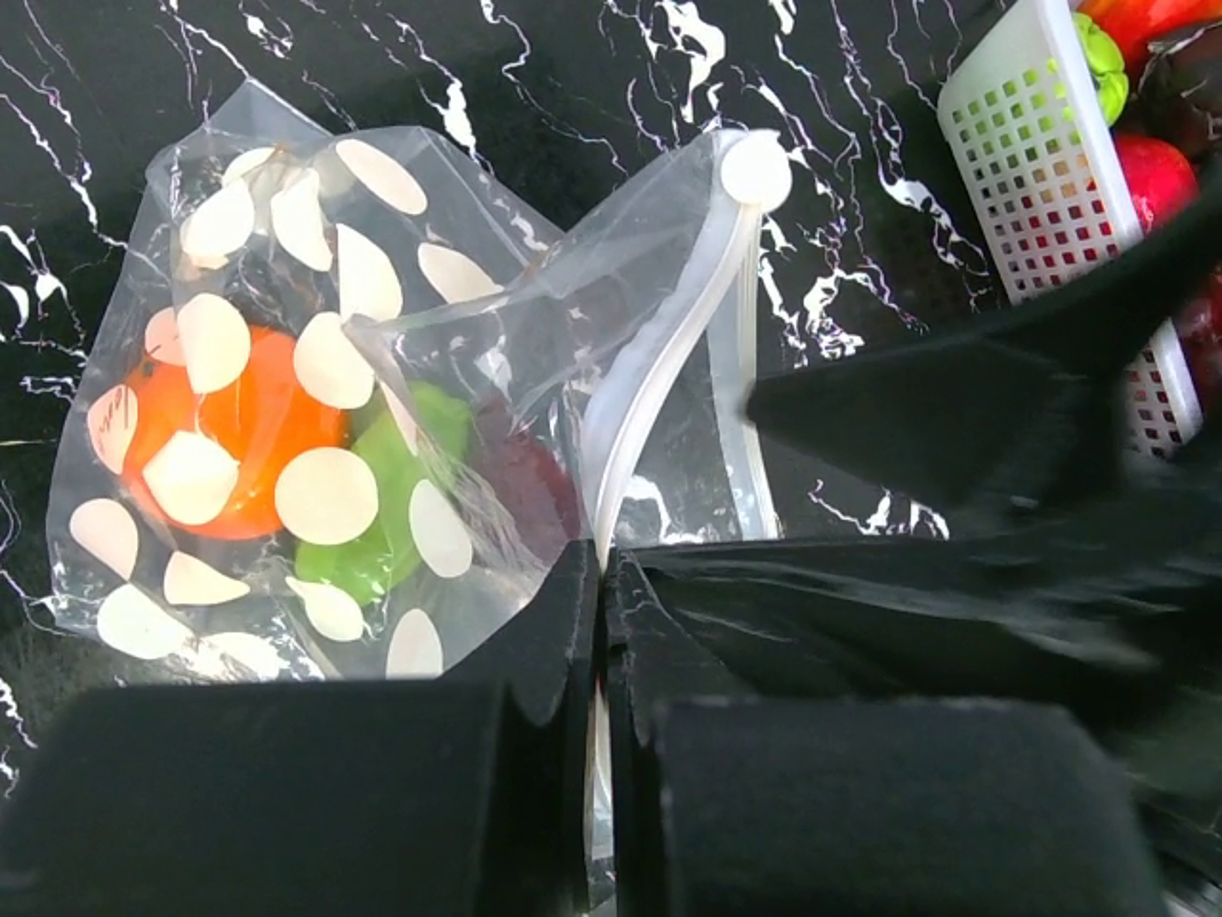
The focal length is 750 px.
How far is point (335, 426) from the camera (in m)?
0.232
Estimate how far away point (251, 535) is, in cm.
24.0
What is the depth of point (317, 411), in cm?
23.0
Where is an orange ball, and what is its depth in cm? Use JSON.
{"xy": [264, 419], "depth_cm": 22.8}
